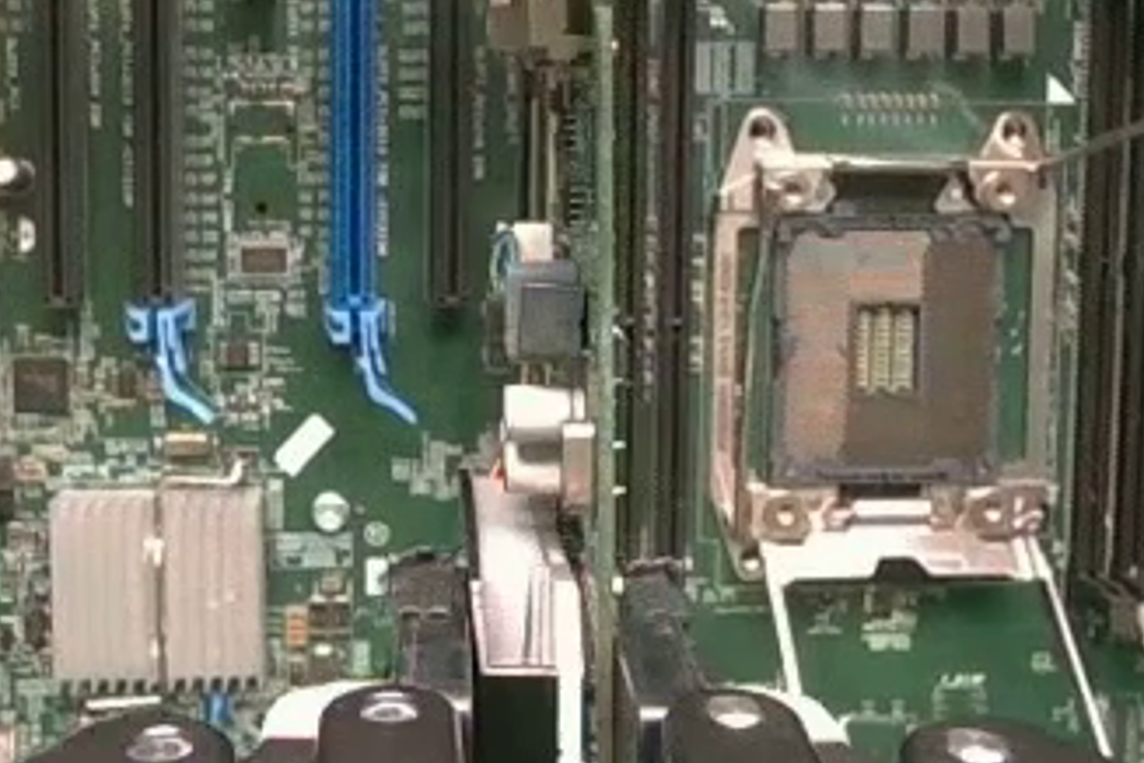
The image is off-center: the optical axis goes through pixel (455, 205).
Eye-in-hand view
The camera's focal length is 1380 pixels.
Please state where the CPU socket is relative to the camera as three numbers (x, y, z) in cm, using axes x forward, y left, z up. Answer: 30.0, -9.3, -3.1
